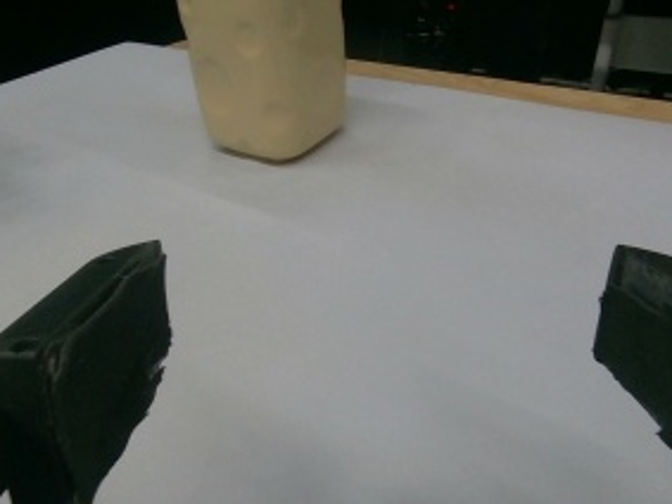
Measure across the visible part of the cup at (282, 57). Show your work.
True size ≈ 9.8 cm
Edges: (191, 63), (342, 54)
Size in the image = √((342 - 191)² + (63 - 54)²) = 151 px
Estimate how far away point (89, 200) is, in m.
0.325
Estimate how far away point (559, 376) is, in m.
0.192
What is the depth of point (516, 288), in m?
0.232
